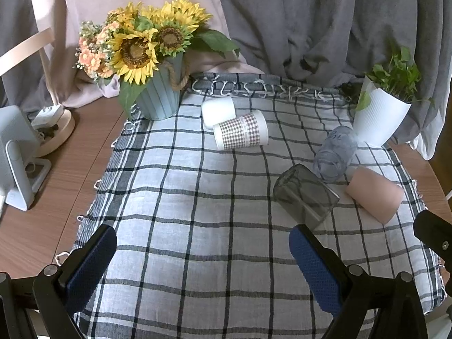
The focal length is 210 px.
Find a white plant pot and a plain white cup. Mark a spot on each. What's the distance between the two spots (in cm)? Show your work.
White plant pot: pixel (379, 112), depth ≈ 34.2 cm
Plain white cup: pixel (217, 110), depth ≈ 41.3 cm
Offset across the image ≈ 37.3 cm
Depth offset = 41.3 − 34.2 = 7.1 cm
Total distance = √(offset across the image² + depth offset²) = √(37.3² + 7.1²) = 38.0 cm
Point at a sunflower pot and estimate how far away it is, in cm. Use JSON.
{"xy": [158, 101], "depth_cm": 44.2}
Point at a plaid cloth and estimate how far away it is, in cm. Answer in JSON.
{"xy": [202, 285], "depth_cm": 25.2}
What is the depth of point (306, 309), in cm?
21.3
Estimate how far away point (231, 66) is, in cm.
55.0
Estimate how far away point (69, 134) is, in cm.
47.6
